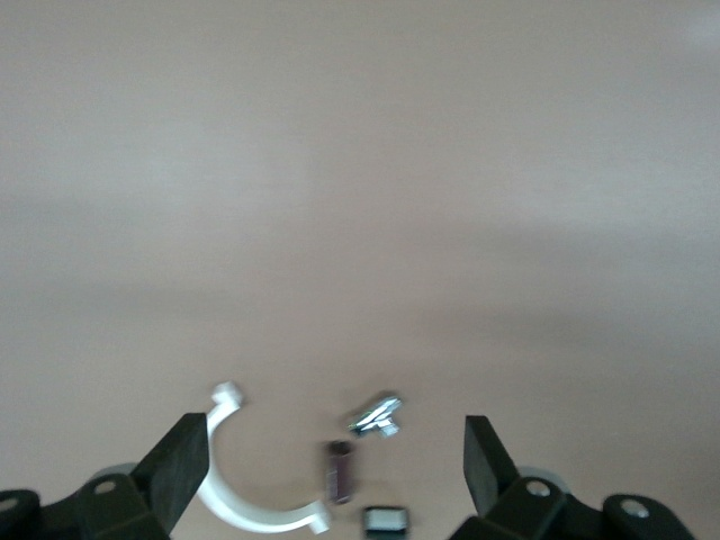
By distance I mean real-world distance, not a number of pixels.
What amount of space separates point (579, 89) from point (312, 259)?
0.317 metres

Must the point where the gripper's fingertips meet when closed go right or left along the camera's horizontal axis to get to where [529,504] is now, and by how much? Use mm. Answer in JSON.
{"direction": "right", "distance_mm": 49}

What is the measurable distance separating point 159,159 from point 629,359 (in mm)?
542

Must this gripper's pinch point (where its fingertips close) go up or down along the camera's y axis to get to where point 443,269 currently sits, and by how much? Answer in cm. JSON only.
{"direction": "up", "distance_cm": 6.8}

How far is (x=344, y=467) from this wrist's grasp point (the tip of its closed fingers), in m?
0.339

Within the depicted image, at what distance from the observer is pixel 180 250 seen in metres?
0.458

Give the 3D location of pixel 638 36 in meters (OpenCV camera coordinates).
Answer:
(0.267, -0.232, 0.420)

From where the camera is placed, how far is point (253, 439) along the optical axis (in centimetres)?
49.1

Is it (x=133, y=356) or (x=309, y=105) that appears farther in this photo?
(x=133, y=356)

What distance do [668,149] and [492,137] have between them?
18.0 cm

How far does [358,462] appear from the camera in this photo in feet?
1.621

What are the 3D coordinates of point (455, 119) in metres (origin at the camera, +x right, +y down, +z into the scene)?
(0.091, -0.155, 0.434)

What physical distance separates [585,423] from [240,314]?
401 mm

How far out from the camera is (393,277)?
46.0 centimetres

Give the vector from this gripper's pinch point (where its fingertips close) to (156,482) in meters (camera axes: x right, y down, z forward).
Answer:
(-0.045, -0.007, -0.049)

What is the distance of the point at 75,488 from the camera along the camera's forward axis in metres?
0.503

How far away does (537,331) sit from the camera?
0.468m

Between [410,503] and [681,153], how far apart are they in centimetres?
47.5

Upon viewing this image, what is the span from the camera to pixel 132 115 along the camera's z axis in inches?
17.17

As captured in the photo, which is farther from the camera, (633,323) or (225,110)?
(633,323)

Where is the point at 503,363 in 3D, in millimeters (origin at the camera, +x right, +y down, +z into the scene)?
(152, 97, 474)

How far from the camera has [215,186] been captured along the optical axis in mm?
447

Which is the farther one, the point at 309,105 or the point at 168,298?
the point at 168,298

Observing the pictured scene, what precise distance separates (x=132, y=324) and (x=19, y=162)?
0.200m

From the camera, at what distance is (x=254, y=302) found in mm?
466
